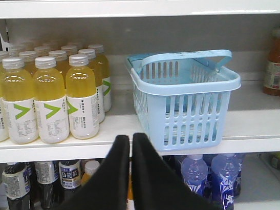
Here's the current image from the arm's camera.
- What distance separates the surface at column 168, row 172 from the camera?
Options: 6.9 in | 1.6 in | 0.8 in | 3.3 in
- 3.3 in
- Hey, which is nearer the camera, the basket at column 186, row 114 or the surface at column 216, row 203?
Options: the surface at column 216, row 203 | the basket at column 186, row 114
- the basket at column 186, row 114
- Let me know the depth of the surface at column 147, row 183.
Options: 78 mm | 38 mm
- 78 mm
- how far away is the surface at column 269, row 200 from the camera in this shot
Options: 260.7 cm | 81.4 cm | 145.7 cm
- 81.4 cm
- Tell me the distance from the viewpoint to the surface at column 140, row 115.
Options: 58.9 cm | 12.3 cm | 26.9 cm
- 58.9 cm
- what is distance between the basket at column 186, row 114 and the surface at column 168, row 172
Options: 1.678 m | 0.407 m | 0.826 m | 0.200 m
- 0.407 m
